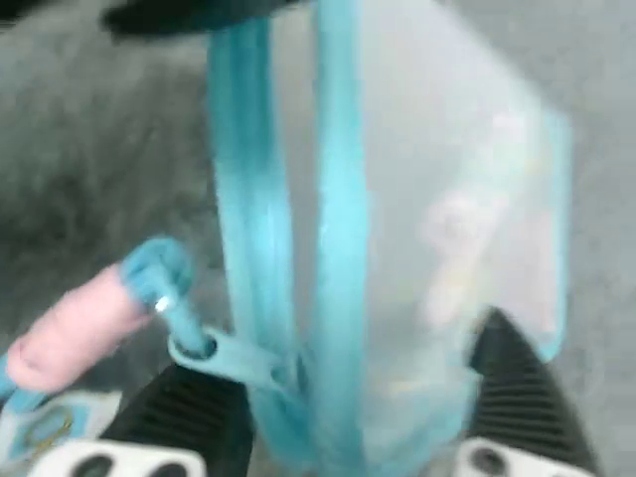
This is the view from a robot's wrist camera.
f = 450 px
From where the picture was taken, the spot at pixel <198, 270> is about 175 millimetres away.
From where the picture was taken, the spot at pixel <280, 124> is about 203 millimetres away.
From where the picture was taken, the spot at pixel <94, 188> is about 164 millimetres away.
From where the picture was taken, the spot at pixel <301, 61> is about 212 millimetres away.
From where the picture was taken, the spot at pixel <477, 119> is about 242 millimetres away.
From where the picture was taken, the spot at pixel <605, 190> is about 309 millimetres away.
